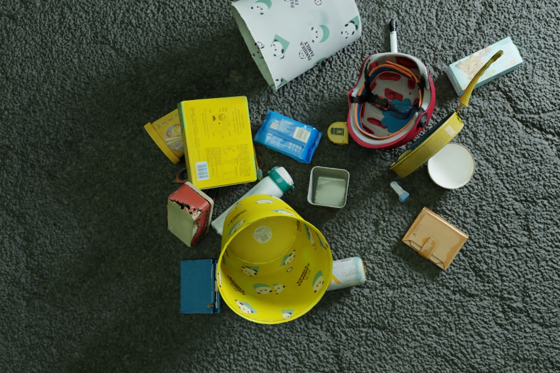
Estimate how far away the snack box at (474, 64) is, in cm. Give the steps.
Opposite edges: (450, 82), (518, 49)
Real size parallel to the image plane ≈ 19.0 cm
Size in the image = √((518 - 450)² + (82 - 49)²) = 76 px
Focal length ≈ 480 px
Distance from the camera = focal length × real size / size in the image = 480 × 19.0 / 76 = 120.0 cm
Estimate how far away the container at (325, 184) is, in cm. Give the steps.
Opposite edges: (331, 167), (326, 207)
Real size parallel to the image plane ≈ 9.6 cm
Size in the image = √((331 - 326)² + (207 - 167)²) = 40 px
Distance from the camera = focal length × real size / size in the image = 480 × 9.6 / 40 = 115.2 cm
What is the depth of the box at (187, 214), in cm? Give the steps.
Opposite edges: (168, 196), (208, 230)
Real size parallel to the image plane ≈ 12.3 cm
Size in the image = √((208 - 168)² + (230 - 196)²) = 52 px
Distance from the camera = focal length × real size / size in the image = 480 × 12.3 / 52 = 113.5 cm
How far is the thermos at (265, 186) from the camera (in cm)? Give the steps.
Opposite edges: (216, 230), (288, 173)
Real size parallel to the image plane ≈ 23.0 cm
Size in the image = √((288 - 216)² + (230 - 173)²) = 92 px
Distance from the camera = focal length × real size / size in the image = 480 × 23.0 / 92 = 120.0 cm
